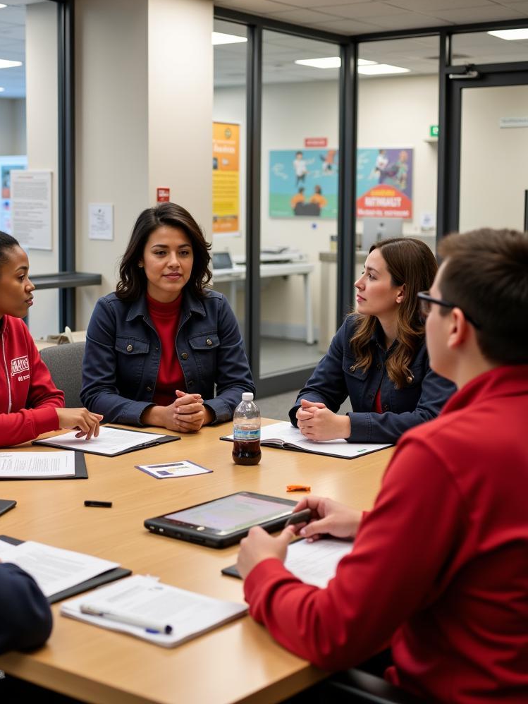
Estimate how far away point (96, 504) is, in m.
2.13
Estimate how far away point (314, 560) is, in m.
1.75
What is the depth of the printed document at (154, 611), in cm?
154.4
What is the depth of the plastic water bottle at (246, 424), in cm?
252.3
